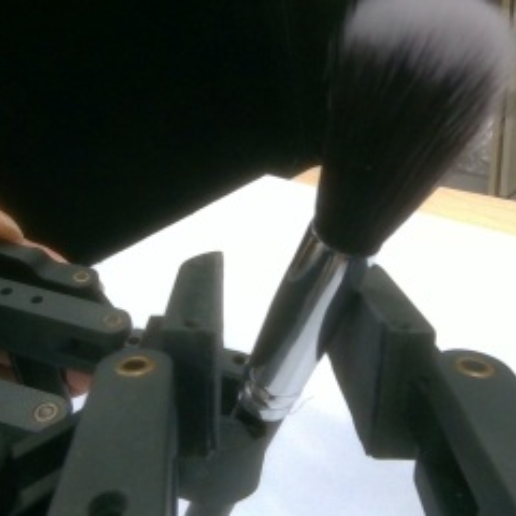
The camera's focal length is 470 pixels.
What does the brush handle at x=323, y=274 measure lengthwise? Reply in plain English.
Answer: Along its longest axis, the brush handle at x=323, y=274 measures 0.032 metres.
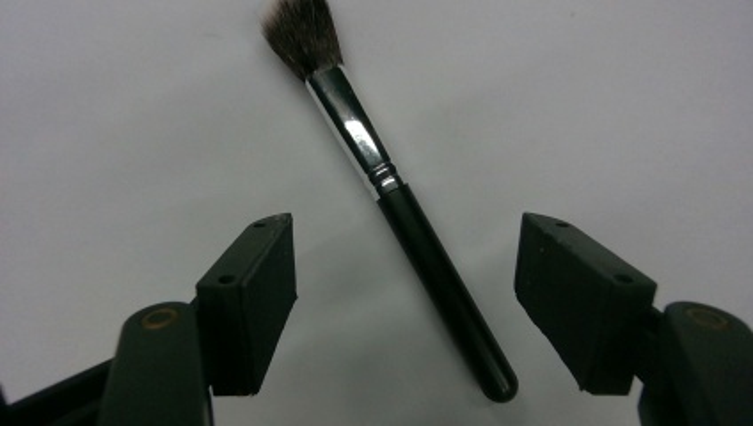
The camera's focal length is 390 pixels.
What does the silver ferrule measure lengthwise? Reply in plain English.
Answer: Along its longest axis, the silver ferrule measures 0.046 metres.
